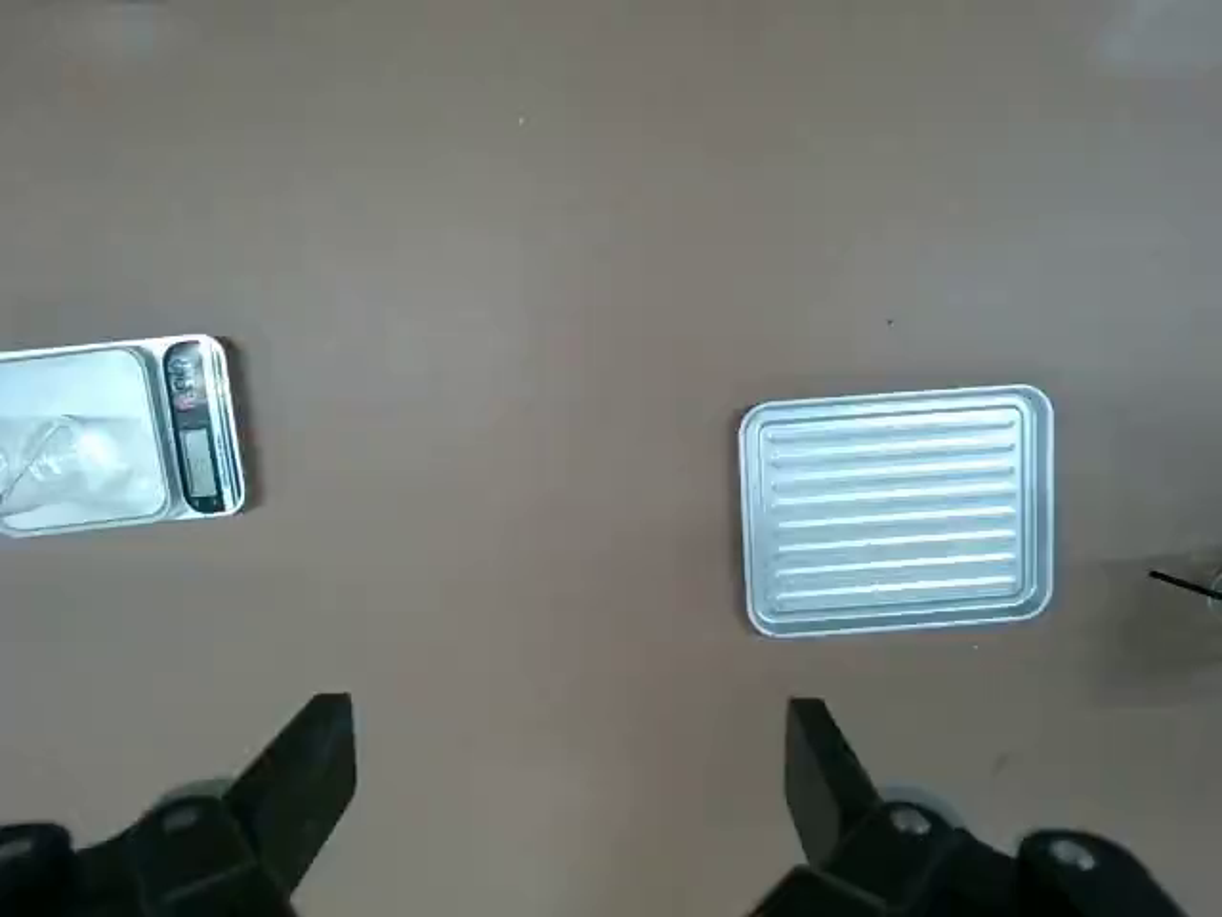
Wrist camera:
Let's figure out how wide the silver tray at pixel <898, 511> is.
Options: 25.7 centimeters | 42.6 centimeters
25.7 centimeters
